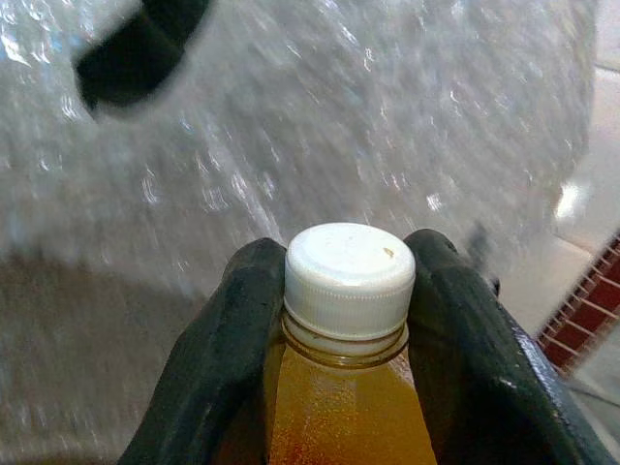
Query: Depth estimate for the white cap seen at (349, 266), please.
Result: 75 mm
Query: Can you tell if pixel (437, 443) is closer to the camera than pixel (542, 333)? True or false?
Result: true
Query: If I'm looking through this camera, how far away is pixel (385, 339)?
Result: 76 mm
Query: How much distance separates the camera from pixel (356, 254)?
Result: 79 mm
Query: What's the distance to pixel (225, 328) from the camera position?
Result: 61 mm
Query: Report the depth value at pixel (283, 341).
Result: 76 mm
